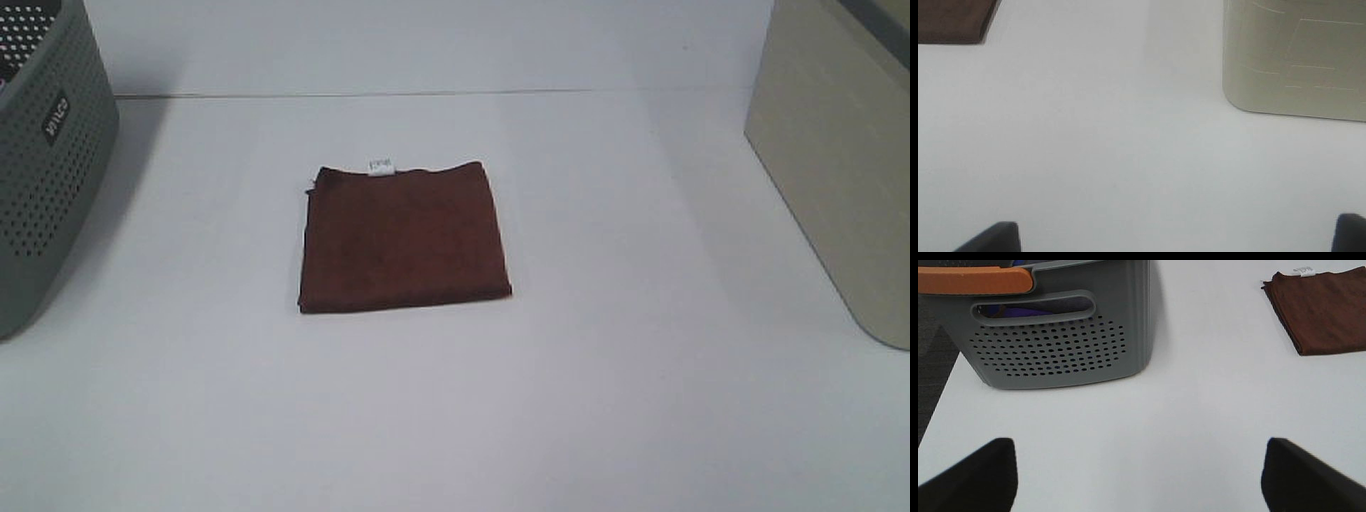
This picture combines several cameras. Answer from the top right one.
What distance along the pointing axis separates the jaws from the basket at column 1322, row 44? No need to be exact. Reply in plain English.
Something like 23 cm.

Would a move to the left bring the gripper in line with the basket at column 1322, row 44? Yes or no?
No.

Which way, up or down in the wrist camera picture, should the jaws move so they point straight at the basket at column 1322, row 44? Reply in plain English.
Go up to aim at the basket at column 1322, row 44.

